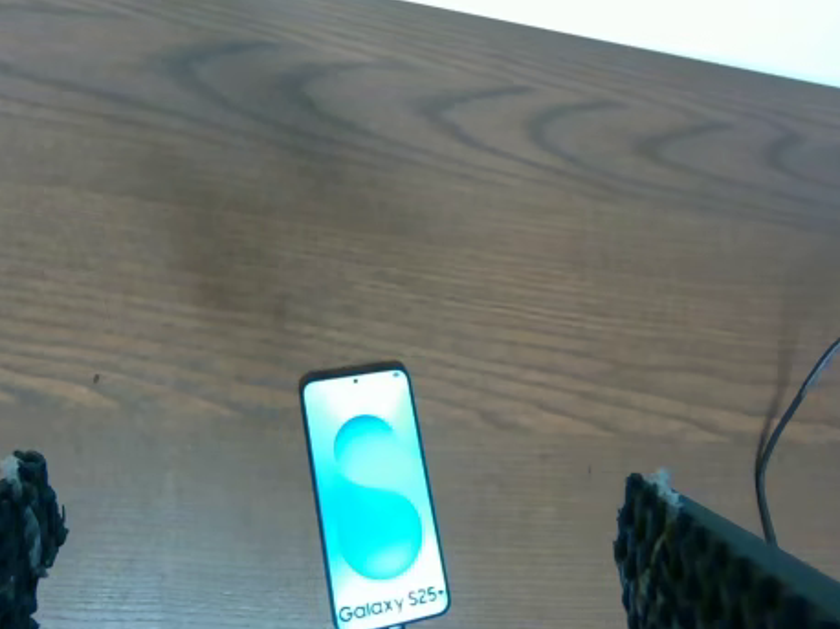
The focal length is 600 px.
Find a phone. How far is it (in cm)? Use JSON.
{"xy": [371, 486], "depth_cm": 38.2}
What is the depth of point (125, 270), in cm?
39.4
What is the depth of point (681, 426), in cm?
44.9
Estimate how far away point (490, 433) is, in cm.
41.7
